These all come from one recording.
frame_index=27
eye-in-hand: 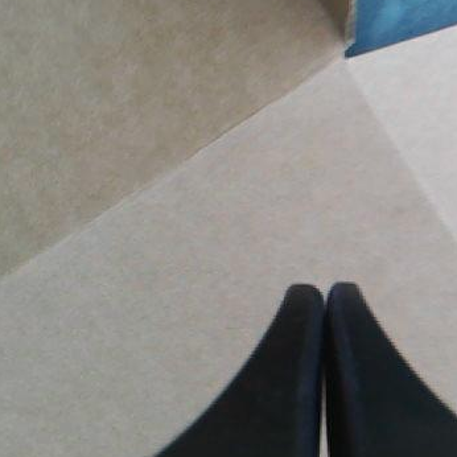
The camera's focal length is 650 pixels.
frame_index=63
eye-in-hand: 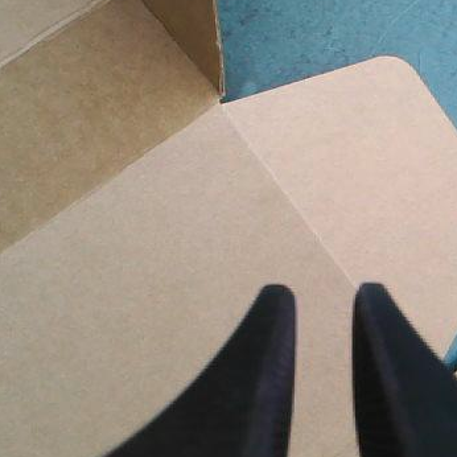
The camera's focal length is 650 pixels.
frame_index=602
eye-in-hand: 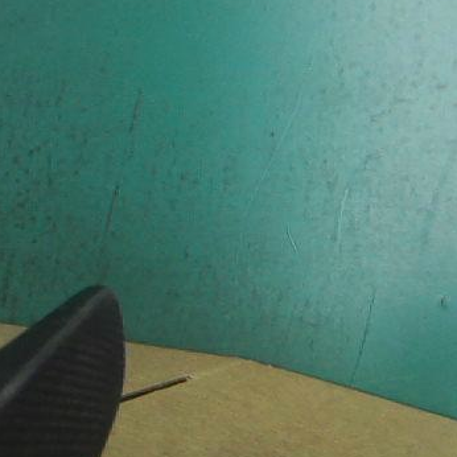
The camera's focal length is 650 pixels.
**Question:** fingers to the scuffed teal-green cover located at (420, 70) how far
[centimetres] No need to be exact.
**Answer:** About 21 centimetres

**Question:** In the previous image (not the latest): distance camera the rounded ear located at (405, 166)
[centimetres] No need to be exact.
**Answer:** About 36 centimetres

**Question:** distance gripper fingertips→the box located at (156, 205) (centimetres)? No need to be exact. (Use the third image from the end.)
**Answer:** About 11 centimetres

